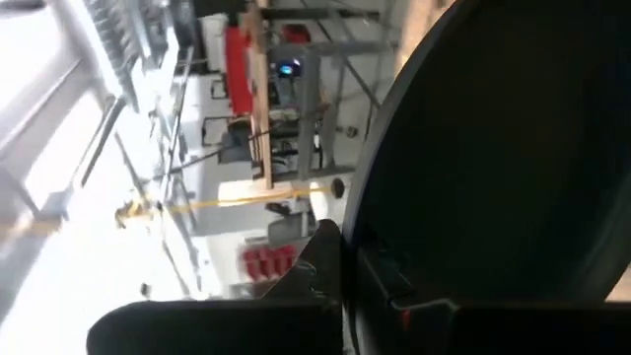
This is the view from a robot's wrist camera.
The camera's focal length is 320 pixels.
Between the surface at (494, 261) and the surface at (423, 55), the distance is 4 inches.
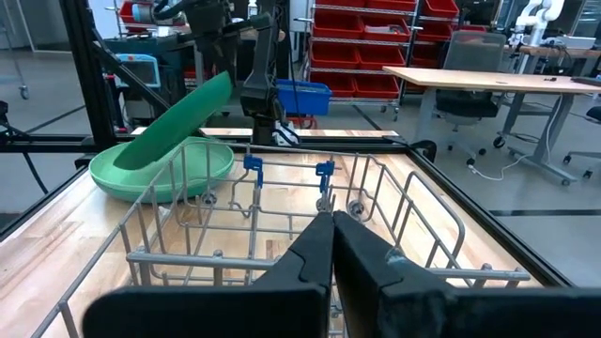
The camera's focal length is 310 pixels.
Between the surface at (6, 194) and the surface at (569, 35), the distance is 184 inches.
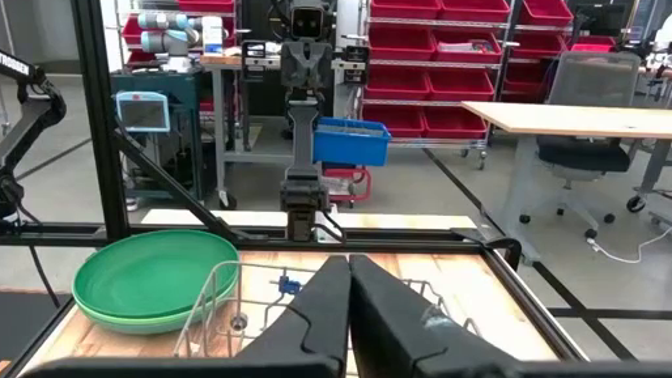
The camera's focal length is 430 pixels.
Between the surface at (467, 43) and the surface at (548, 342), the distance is 133 inches.
